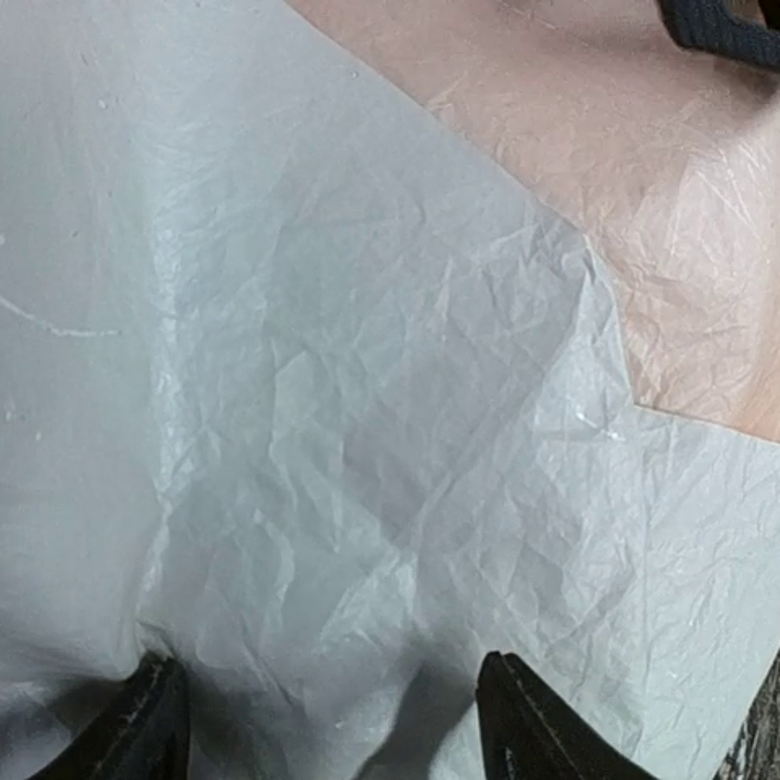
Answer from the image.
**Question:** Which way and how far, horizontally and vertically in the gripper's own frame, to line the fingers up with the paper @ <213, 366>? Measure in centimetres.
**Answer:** 2.2cm to the left / 5.1cm up.

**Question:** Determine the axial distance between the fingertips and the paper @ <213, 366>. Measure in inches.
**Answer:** Approximately 1.1in.

